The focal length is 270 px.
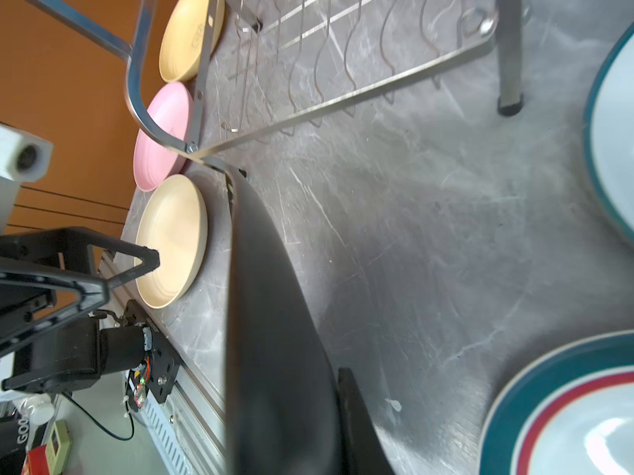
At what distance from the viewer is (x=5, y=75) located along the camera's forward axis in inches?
18.25

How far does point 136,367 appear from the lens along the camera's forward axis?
0.436 m

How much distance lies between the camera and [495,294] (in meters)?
0.191

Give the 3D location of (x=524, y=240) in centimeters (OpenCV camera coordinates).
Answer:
(14.5, 0.1, 18.6)

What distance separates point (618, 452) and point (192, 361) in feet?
1.370

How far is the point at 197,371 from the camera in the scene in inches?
14.61

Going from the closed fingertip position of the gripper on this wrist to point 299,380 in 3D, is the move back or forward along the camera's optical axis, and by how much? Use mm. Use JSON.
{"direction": "back", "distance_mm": 20}

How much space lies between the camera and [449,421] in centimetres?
19.8

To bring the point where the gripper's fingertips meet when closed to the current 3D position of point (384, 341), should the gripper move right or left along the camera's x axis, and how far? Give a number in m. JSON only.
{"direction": "right", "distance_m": 0.059}

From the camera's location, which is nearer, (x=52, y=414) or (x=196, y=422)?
(x=196, y=422)

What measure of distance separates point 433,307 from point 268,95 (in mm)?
332

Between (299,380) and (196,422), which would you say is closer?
(299,380)

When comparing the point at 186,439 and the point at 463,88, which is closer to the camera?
the point at 463,88

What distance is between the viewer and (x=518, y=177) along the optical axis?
7.58 inches

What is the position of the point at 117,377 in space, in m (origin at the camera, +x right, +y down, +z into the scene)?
(-0.365, 0.240, 0.499)

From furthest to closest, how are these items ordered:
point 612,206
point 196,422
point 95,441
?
point 95,441, point 196,422, point 612,206

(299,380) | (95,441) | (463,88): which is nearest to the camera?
(299,380)

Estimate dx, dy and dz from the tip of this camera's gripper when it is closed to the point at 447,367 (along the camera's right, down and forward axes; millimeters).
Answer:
(98, 44, 107)

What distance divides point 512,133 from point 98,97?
73.5 cm

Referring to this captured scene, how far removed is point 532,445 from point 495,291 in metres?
0.087

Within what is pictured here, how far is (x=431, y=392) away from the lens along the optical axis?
207mm

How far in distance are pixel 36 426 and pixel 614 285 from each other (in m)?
1.162

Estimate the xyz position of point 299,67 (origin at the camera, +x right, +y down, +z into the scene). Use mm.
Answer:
(-23, -209, 344)

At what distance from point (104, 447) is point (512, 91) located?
2.449 ft

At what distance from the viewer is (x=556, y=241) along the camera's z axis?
176mm

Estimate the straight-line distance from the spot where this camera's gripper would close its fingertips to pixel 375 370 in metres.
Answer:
0.158

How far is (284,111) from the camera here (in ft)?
1.142
